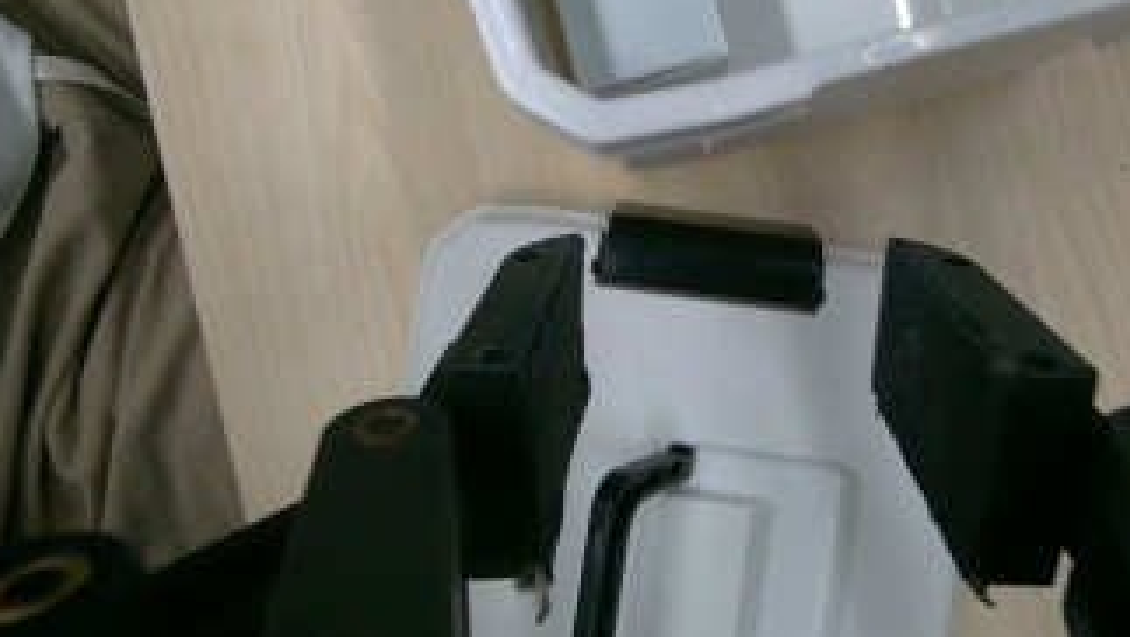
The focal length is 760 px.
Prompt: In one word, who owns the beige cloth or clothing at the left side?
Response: Unknown

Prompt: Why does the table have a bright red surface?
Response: It doesn't; it's pale wood-grain.

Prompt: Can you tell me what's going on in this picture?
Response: A black two-fingered gripper hovers over a light grey lid with black fittings on a wood-grain table, with a light-coloured plastic bin nearby and some brown fabric at the left.

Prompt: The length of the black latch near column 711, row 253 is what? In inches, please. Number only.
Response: 2.7

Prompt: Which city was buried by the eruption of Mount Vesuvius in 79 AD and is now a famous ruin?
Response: Pompeii

